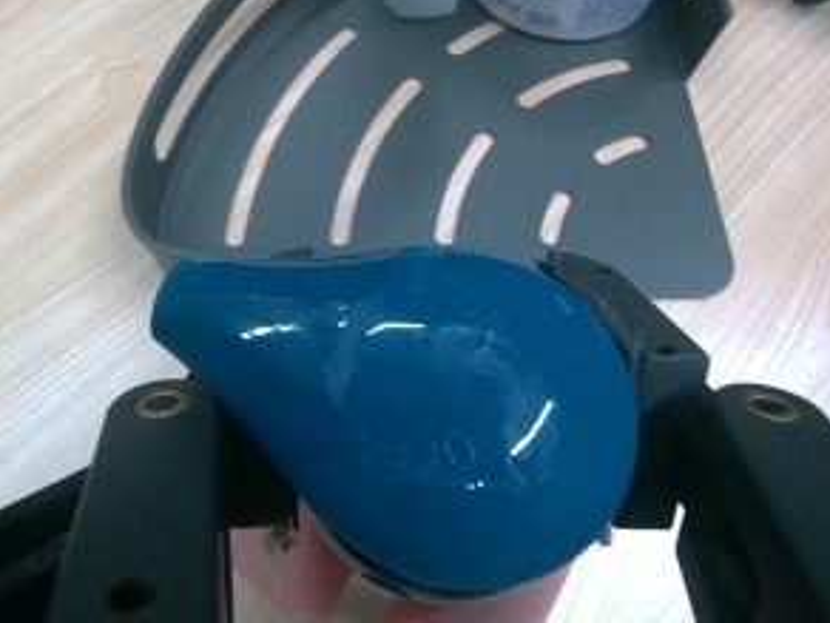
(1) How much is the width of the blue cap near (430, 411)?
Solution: 4.8 cm
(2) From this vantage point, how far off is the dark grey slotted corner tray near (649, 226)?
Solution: 24.3 cm
